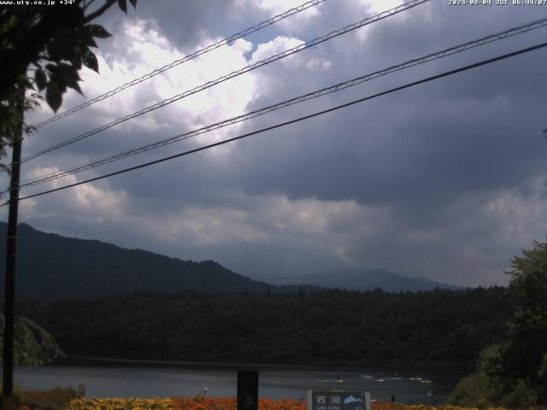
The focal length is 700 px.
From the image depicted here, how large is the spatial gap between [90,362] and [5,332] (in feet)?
206

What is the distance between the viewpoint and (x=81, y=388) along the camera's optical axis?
70.3 ft

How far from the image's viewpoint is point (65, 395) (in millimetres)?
21016

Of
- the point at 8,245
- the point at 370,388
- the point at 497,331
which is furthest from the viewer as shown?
the point at 497,331

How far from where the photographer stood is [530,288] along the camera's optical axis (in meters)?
20.2

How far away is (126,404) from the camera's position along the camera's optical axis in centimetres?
1631

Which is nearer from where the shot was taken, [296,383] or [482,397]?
[482,397]

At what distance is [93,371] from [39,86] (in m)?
56.6

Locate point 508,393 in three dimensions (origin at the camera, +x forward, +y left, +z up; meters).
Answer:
(20.09, -6.77, -5.42)

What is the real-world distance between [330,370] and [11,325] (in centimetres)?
6141

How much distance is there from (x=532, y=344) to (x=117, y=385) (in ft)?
92.3

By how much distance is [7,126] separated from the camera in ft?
21.6

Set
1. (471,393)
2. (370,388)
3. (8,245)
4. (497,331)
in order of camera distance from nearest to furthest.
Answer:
(8,245) < (471,393) < (370,388) < (497,331)

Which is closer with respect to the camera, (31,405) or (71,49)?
(71,49)

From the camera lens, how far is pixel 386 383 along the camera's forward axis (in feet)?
171

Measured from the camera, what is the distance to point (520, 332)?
2028cm

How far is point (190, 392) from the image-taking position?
122 feet

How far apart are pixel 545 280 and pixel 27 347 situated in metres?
14.7

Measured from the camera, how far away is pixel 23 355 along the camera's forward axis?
19.0m

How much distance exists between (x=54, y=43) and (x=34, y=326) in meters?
17.6

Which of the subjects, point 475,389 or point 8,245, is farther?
point 475,389

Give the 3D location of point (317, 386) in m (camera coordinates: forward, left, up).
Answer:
(44.00, -2.77, -11.43)

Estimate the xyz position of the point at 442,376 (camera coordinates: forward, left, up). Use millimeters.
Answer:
(65625, -15842, -16083)
